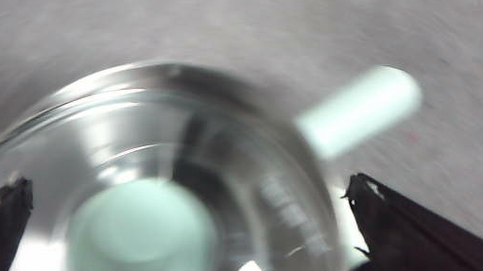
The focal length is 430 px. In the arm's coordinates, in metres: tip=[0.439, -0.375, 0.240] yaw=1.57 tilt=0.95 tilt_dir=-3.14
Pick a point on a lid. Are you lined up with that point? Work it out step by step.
Lid: at (53, 171)
Where the gripper would land if lowered vertically: (197, 259)
Offset right in the picture ≈ -0.066 m
Offset up in the picture ≈ 0.035 m
Picture right, in the arm's axes = (cos(yaw), sin(yaw)) = (cos(1.57), sin(1.57)) = (0.001, 1.000)
Picture up, in the arm's axes = (-sin(yaw), cos(yaw)) = (-1.000, 0.001)
Move = offset right · picture right + offset up · picture up = -0.066 · (0.001, 1.000) + 0.035 · (-1.000, 0.001) = (-0.035, -0.066) m
Target = tip + move = (0.439, -0.375) + (-0.035, -0.066) = (0.404, -0.441) m
Distance to move = √((-0.035)² + (-0.066)²) = 0.075 m
Lined up (within 0.02 m)? 0.075 ≥ 0.02, so no
